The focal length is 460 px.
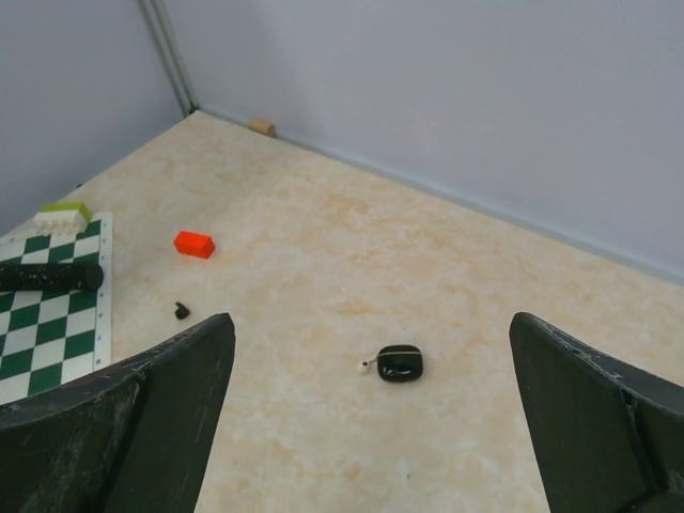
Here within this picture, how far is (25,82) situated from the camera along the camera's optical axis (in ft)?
2.562

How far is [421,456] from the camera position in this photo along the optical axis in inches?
18.82

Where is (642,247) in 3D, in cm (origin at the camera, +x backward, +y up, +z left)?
(-61.3, 1.3, -42.5)

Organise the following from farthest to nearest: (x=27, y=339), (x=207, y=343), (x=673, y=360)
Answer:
(x=27, y=339), (x=673, y=360), (x=207, y=343)

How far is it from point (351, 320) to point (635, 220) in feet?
1.349

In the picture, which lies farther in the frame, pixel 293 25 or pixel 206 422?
pixel 293 25

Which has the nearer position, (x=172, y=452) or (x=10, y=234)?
(x=172, y=452)

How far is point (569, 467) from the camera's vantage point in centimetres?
9.9

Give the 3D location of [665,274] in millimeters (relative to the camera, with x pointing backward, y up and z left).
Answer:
(-604, -25, -452)

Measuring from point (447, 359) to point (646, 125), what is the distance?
365 mm

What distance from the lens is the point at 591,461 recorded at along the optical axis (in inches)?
3.47

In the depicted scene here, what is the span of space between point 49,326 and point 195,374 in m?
0.632

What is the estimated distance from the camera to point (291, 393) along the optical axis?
544mm

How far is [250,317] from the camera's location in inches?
24.48

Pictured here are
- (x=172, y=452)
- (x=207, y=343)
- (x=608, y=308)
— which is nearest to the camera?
(x=172, y=452)

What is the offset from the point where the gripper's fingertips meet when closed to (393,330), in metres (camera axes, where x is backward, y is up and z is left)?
(-0.436, -0.073, -0.056)

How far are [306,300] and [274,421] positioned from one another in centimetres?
16.7

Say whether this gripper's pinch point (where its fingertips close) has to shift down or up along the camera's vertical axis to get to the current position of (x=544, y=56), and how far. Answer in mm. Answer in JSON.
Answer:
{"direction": "up", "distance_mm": 262}

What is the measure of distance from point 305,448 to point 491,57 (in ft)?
1.701

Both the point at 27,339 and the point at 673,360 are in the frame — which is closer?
the point at 673,360

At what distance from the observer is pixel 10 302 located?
678mm

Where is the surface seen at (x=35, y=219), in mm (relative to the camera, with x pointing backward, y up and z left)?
(-745, 56, 465)

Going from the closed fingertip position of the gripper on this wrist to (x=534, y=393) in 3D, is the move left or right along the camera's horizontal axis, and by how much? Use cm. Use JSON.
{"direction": "right", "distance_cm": 4.3}

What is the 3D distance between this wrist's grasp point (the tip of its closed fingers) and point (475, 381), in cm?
42.3

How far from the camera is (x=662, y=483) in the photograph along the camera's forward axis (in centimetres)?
6.5

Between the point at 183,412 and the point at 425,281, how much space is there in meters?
0.541

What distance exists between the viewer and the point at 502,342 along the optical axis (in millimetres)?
556
